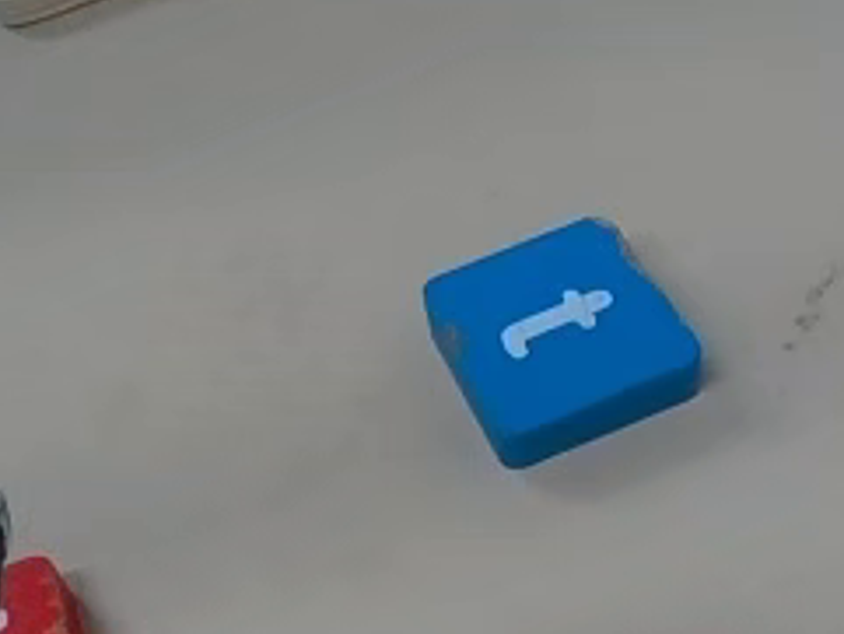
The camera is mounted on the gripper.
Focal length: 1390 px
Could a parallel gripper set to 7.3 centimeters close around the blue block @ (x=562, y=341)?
Yes
